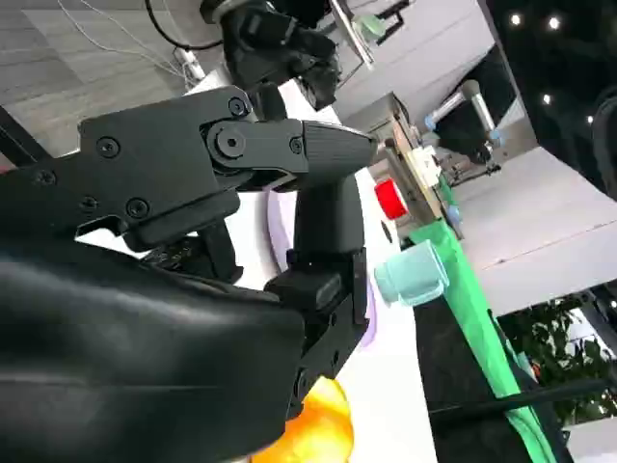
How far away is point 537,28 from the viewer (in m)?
2.91

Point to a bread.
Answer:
[323, 428]

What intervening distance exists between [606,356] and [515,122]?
2.20 metres

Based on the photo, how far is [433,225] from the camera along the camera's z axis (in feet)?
4.04

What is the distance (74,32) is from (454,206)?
1.90 metres

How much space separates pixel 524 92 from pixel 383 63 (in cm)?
129.8

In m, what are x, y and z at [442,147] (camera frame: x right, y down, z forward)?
(0.872, -0.577, 2.464)

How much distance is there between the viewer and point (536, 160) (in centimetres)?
272.3

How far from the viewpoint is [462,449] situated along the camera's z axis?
699 millimetres

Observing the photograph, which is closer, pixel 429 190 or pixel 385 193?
pixel 385 193

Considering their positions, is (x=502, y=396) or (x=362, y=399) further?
(x=502, y=396)

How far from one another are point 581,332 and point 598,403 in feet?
1.98

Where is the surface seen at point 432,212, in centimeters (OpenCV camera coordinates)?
(64.3, -11.7, 196.5)

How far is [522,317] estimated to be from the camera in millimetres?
3727

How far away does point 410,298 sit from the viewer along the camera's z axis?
1.772ft

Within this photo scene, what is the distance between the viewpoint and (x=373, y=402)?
38.0 centimetres

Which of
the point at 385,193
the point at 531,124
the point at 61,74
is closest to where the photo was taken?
the point at 385,193

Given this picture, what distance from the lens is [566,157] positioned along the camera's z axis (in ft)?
11.35
